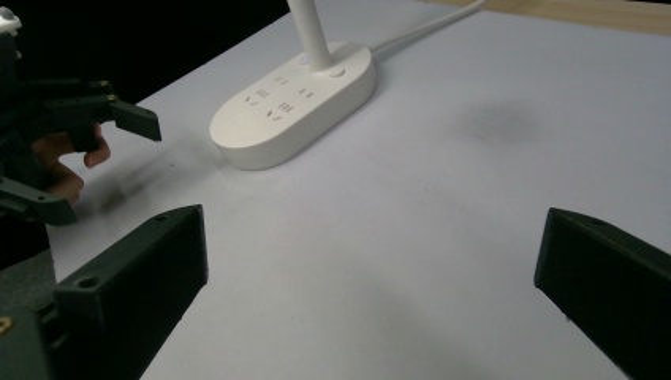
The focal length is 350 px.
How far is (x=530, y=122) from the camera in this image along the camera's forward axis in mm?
264

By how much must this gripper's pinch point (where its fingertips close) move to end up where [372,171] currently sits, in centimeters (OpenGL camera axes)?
(2.1, 2.1, -16.3)

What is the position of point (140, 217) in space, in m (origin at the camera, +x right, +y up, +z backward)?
(-0.180, -0.026, -0.317)

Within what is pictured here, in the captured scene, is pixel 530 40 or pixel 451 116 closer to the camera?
pixel 451 116

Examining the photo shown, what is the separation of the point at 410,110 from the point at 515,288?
0.181 metres

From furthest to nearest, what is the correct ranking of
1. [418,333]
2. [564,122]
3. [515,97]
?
[515,97], [564,122], [418,333]

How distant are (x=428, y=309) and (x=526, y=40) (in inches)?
11.38

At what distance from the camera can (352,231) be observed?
24.4 centimetres

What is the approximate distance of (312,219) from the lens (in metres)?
0.261

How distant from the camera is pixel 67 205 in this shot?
0.212 metres

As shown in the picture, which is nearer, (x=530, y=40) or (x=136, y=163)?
(x=530, y=40)

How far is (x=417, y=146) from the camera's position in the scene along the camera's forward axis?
0.280 metres

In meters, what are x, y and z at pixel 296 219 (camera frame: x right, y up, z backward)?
(-0.029, -0.023, -0.265)

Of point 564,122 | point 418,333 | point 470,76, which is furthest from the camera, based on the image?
point 470,76

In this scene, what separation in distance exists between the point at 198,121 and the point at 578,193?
376 millimetres

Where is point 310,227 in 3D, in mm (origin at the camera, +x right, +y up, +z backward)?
(-18, -28, -256)

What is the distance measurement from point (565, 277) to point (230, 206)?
257 millimetres

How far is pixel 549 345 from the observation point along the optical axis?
0.167 m

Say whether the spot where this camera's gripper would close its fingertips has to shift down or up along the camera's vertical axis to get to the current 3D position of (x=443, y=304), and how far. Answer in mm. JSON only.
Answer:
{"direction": "down", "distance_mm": 58}

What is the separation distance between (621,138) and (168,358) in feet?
1.091

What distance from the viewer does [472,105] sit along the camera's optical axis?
0.294 meters

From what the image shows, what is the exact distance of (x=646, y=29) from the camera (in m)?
0.296

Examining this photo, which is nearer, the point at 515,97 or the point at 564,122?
the point at 564,122

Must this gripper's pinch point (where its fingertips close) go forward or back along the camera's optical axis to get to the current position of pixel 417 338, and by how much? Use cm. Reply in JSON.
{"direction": "forward", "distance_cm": 7.4}

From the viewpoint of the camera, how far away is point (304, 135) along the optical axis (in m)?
0.307

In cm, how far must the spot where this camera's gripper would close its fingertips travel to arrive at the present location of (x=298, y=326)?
12.7

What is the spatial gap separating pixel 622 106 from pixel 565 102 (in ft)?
0.116
